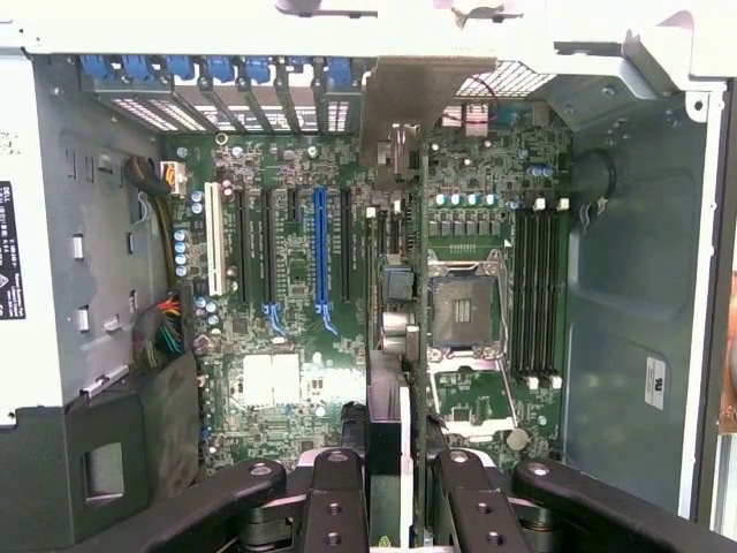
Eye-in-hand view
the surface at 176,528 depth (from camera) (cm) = 7.8
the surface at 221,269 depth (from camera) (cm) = 34.9
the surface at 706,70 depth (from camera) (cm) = 22.1
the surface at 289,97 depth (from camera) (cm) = 26.2
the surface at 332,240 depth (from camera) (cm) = 36.2
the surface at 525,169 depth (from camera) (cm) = 37.0
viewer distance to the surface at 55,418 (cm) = 21.7
